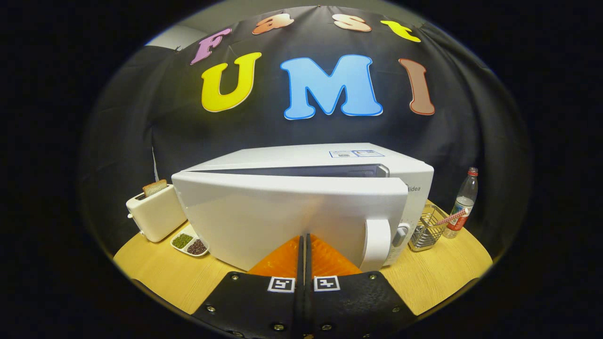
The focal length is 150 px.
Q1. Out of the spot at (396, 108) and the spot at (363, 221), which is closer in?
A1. the spot at (363, 221)

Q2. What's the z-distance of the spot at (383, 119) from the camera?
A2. about 46.6 centimetres

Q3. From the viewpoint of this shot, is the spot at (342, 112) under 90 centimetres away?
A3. yes

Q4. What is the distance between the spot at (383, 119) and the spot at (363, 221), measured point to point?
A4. about 49.5 centimetres

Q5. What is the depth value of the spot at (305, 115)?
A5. about 50.6 centimetres

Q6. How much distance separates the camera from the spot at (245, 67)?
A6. about 44.9 centimetres

